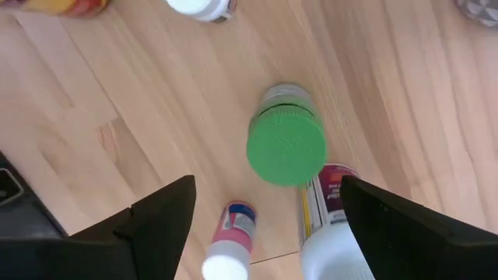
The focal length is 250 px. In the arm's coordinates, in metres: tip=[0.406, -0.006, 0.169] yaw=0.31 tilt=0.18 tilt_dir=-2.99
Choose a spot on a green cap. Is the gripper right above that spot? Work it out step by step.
Green cap: pixel (285, 141)
Where the gripper would land: (277, 157)
Gap right in the image ≈ 0.004 m
Gap up in the image ≈ 0.009 m
Image right, in the arm's axes = (cos(yaw), sin(yaw)) = (cos(0.31), sin(0.31)) = (0.952, 0.305)
Image up, in the arm's axes = (-sin(yaw), cos(yaw)) = (-0.305, 0.952)
Move = gap right × image right + gap up × image up = 0.004 × (0.952, 0.305) + 0.009 × (-0.305, 0.952) = (0.001, 0.010) m
Target = tip + move = (0.406, -0.006) + (0.001, 0.010) = (0.407, 0.004) m
Length of the move = √(0.001² + 0.010²) = 0.010 m
Lined up (within 0.02 m)? 0.010 < 0.02, so yes
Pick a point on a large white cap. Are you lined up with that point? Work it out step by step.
Large white cap: pixel (226, 265)
Where the gripper would land: (277, 157)
Gap right in the image ≈ -0.038 m
Gap up in the image ≈ -0.105 m
Image right, in the arm's axes = (cos(yaw), sin(yaw)) = (cos(0.31), sin(0.31)) = (0.952, 0.305)
Image up, in the arm's axes = (-sin(yaw), cos(yaw)) = (-0.305, 0.952)
Move = gap right × image right + gap up × image up = -0.038 × (0.952, 0.305) + (-0.105) × (-0.305, 0.952) = (-0.004, -0.112) m
Target = tip + move = (0.406, -0.006) + (-0.004, -0.112) = (0.402, -0.118) m
Length of the move = √((-0.004)² + (-0.112)²) = 0.112 m
Lined up (within 0.02 m)? 0.112 ≥ 0.02, so no
